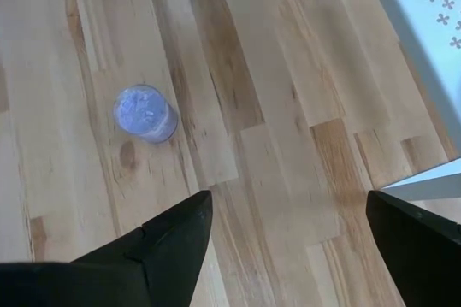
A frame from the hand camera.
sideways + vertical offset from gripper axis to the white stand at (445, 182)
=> right 10.5 centimeters and down 2.5 centimeters
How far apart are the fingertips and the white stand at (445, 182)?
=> 12.7 centimeters
